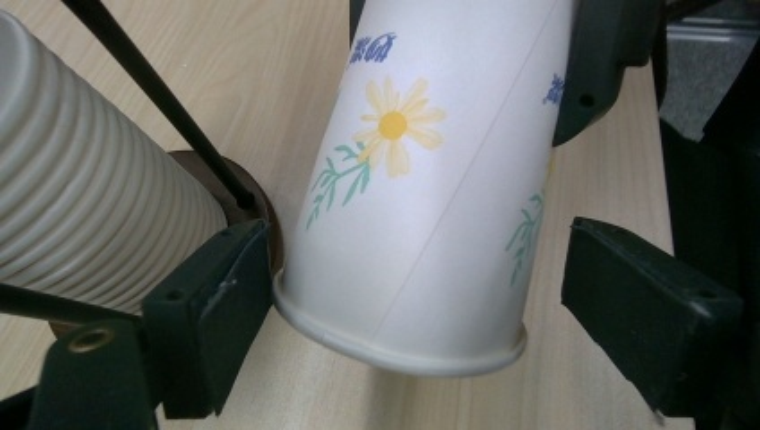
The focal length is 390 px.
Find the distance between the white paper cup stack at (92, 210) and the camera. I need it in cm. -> approximately 10.7 cm
